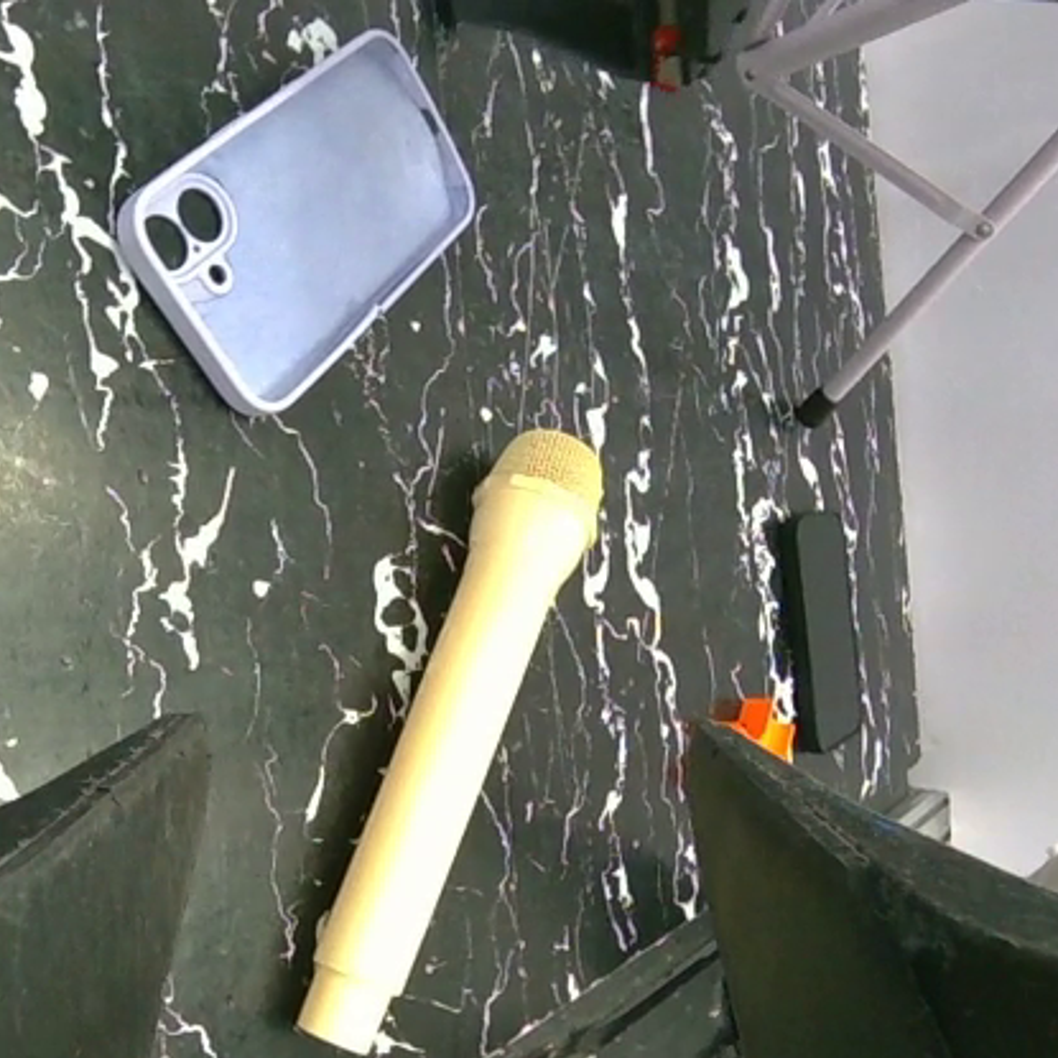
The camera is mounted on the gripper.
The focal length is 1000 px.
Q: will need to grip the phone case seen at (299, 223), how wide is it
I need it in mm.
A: 77mm
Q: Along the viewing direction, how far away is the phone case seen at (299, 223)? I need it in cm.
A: 33.8cm
